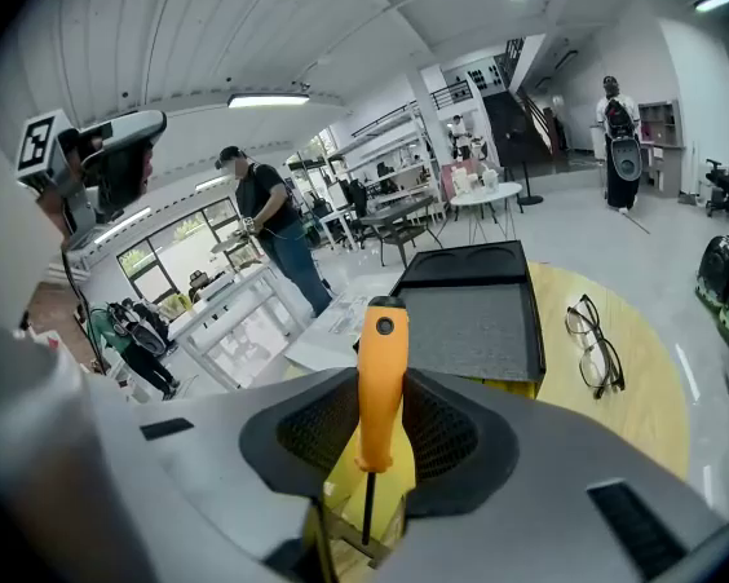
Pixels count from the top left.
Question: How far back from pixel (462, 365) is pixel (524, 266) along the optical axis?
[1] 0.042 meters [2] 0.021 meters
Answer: 1

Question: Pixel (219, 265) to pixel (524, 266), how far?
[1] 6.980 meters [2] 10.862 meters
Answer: 1

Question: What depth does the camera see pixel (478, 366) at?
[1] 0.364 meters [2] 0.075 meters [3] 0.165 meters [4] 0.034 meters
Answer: 3

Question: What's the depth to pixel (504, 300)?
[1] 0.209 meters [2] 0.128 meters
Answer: 1

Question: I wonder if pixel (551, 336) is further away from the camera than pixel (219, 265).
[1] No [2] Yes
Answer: 1

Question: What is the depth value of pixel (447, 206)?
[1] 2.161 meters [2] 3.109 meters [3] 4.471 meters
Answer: 2

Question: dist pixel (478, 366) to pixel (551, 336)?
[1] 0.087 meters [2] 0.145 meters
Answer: 2

